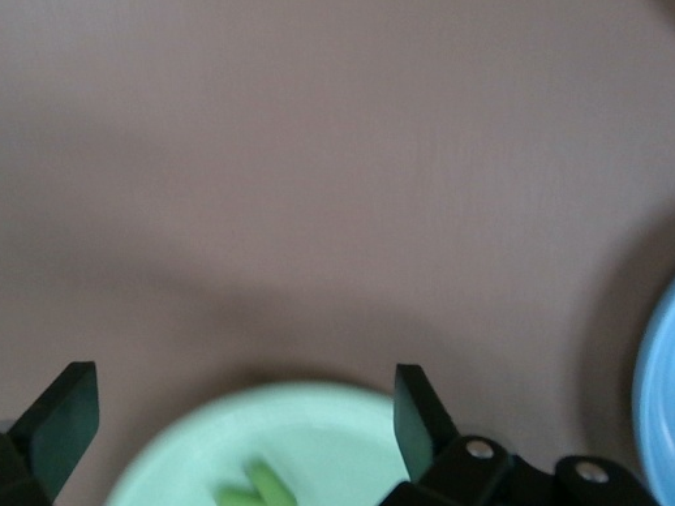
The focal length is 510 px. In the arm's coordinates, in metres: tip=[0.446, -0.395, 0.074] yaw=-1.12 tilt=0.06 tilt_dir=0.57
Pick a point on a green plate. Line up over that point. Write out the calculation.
Green plate: pixel (323, 436)
Where the gripper would land: (258, 325)
Offset right in the image: about 0.030 m
Offset up in the image: about -0.052 m
Image right, in the arm's axes = (cos(yaw), sin(yaw)) = (cos(-1.12), sin(-1.12)) = (0.436, -0.900)
Image up, in the arm's axes = (-sin(yaw), cos(yaw)) = (0.900, 0.436)
Move = offset right * image right + offset up * image up = 0.030 * (0.436, -0.900) + (-0.052) * (0.900, 0.436) = (-0.034, -0.050) m
Target = tip + move = (0.446, -0.395) + (-0.034, -0.050) = (0.412, -0.445) m
Distance to move = sqrt((-0.034)^2 + (-0.050)^2) = 0.060 m
Lined up before moving (within 0.02 m)? 0.060 >= 0.02, so no
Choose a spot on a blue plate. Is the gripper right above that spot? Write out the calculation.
Blue plate: pixel (662, 368)
Where the gripper would land: (258, 325)
Offset right in the image: about 0.185 m
Offset up in the image: about -0.020 m
Image right, in the arm's axes = (cos(yaw), sin(yaw)) = (cos(-1.12), sin(-1.12)) = (0.436, -0.900)
Image up, in the arm's axes = (-sin(yaw), cos(yaw)) = (0.900, 0.436)
Move = offset right * image right + offset up * image up = 0.185 * (0.436, -0.900) + (-0.020) * (0.900, 0.436) = (0.063, -0.175) m
Target = tip + move = (0.446, -0.395) + (0.063, -0.175) = (0.509, -0.570) m
Distance to move = sqrt(0.063^2 + (-0.175)^2) = 0.186 m
Lined up (within 0.02 m)? 0.186 >= 0.02, so no
